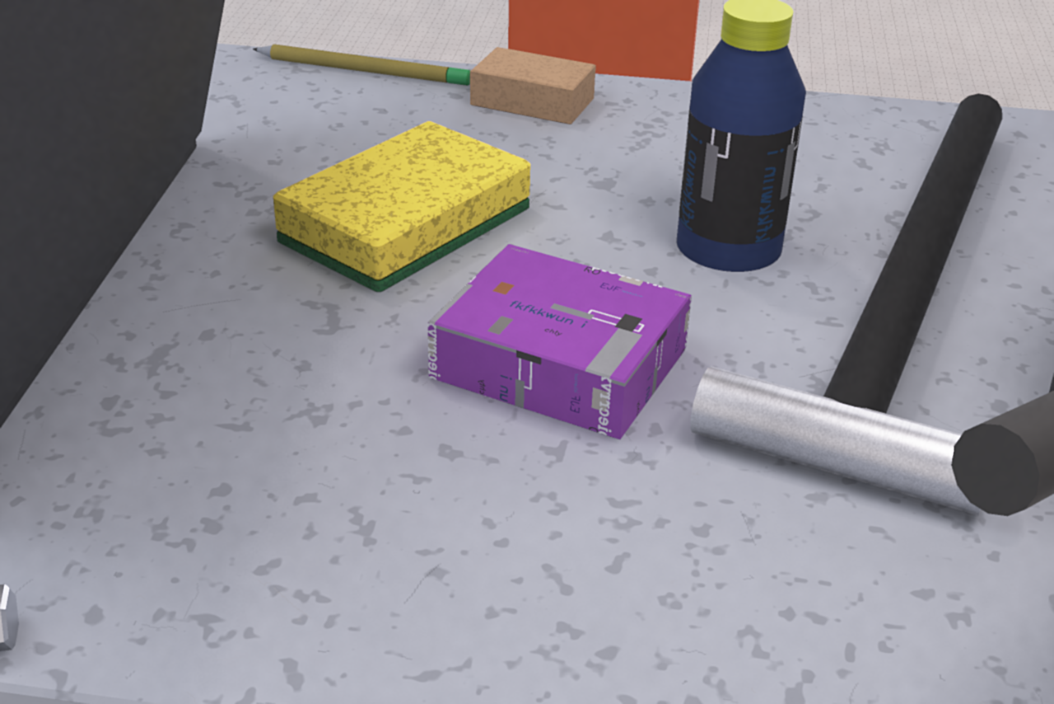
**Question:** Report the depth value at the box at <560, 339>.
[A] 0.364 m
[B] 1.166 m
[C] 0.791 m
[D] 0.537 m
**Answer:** D

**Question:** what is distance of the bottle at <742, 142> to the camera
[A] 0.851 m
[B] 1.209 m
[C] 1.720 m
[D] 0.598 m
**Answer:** D

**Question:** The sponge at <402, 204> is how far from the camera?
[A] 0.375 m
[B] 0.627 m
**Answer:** B

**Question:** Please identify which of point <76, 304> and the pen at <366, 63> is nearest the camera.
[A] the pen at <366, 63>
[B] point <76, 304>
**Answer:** B

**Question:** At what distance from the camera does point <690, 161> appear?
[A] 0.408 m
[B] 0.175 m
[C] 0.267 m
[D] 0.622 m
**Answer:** D

